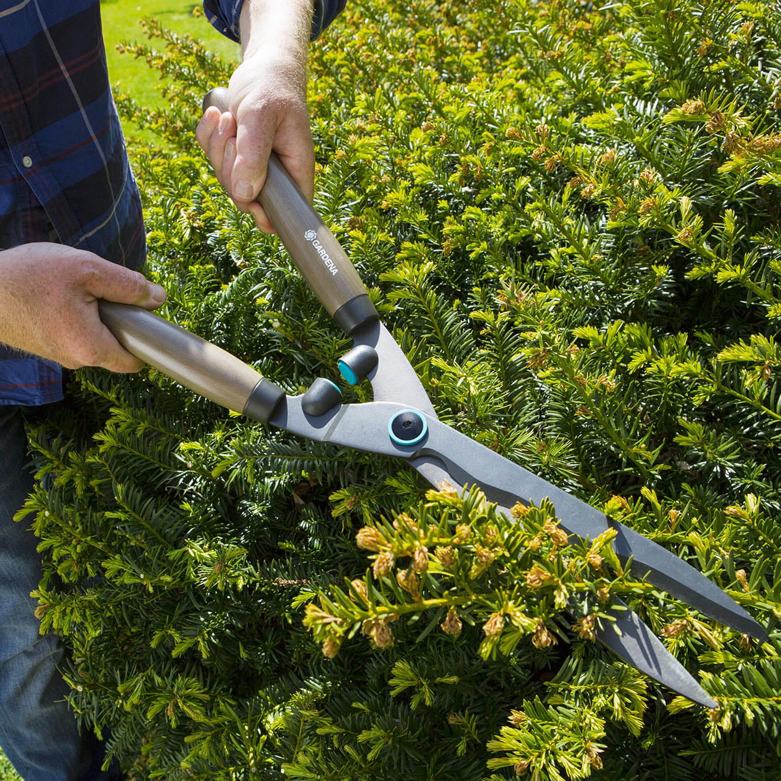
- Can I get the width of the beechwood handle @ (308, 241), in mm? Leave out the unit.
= 30
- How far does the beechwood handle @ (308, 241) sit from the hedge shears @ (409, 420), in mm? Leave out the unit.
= 146
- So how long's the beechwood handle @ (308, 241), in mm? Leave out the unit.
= 184
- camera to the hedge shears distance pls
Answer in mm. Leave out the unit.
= 604
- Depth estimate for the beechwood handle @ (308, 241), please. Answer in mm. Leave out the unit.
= 661
